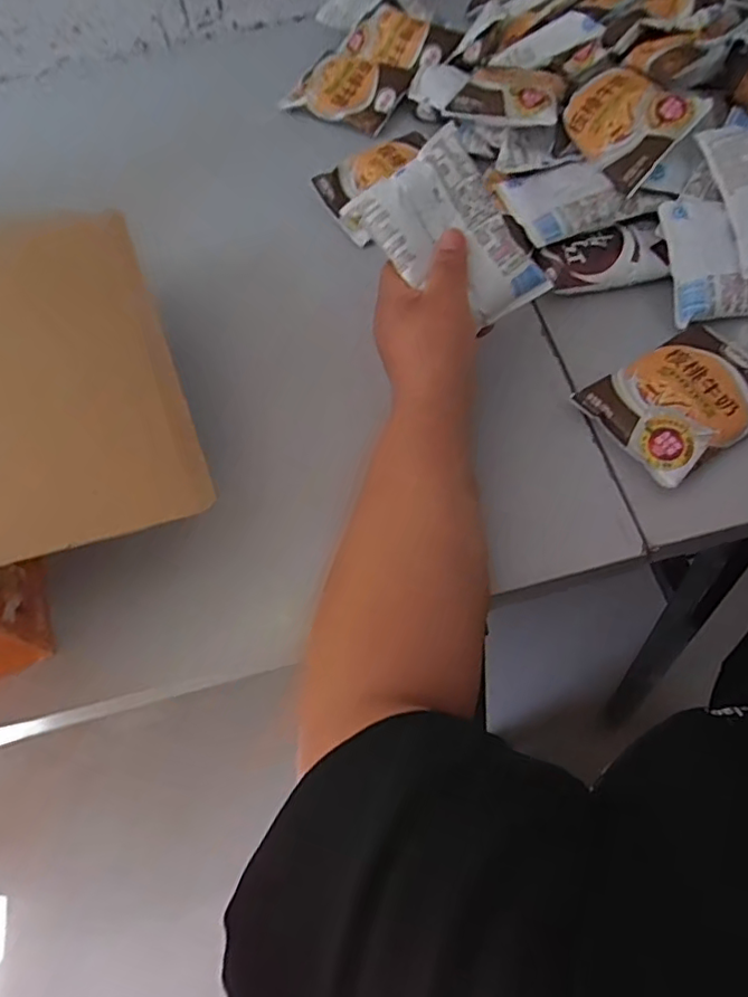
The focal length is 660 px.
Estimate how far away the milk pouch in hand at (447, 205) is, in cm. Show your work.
Endpoints: (400, 168), (495, 322)
Physical size ≈ 12.4 cm
Size in pixels = √((495 - 400)² + (322 - 168)²) = 181 px
Depth = focal length × physical size / size in pixels = 660 × 12.4 / 181 = 45.2 cm
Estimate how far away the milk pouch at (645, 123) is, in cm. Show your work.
Endpoints: (709, 98), (619, 192)
Physical size ≈ 10.7 cm
Size in pixels = √((709 - 619)² + (192 - 98)²) = 130 px
Depth = focal length × physical size / size in pixels = 660 × 10.7 / 130 = 54.3 cm
